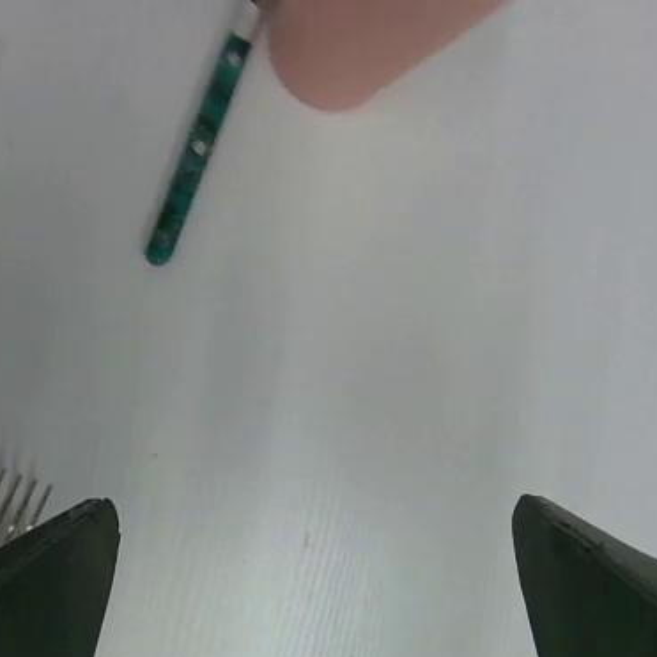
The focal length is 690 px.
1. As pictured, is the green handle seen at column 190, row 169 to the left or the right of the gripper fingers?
Left.
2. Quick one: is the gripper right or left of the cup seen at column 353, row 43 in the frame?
Left.
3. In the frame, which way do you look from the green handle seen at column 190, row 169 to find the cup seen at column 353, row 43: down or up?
Up.
